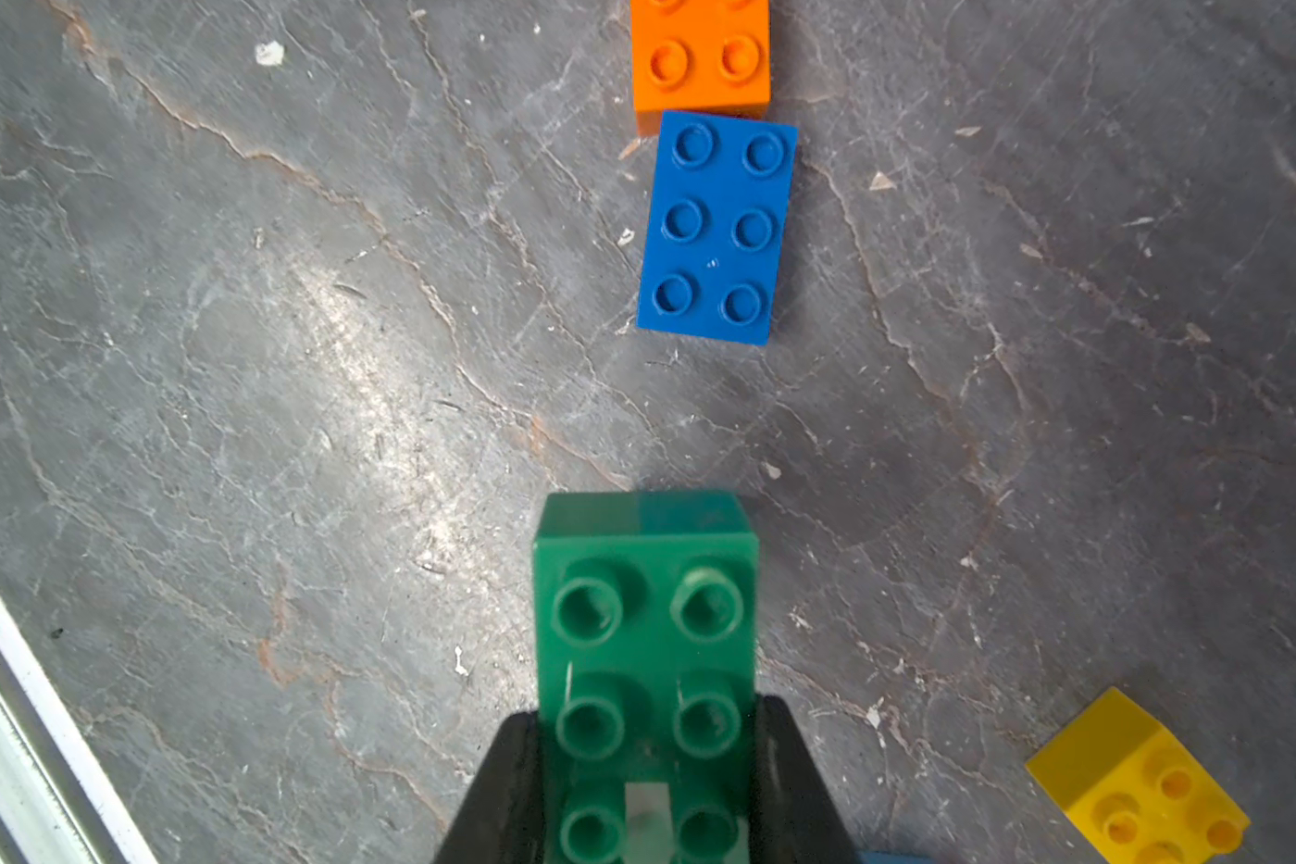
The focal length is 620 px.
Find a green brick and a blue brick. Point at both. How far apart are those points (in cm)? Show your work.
Green brick: pixel (641, 559), depth: about 8.6 cm
Blue brick: pixel (722, 181), depth: about 14.6 cm
Offset in the image plane: about 7.2 cm
Depth offset = 14.6 - 8.6 = 6.0 cm
Straight-line distance = sqrt(offset in the image plane^2 + depth offset^2) = sqrt(7.2^2 + 6.0^2) = 9.4 cm
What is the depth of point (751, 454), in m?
0.171
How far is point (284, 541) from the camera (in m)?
0.181
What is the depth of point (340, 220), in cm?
17.1
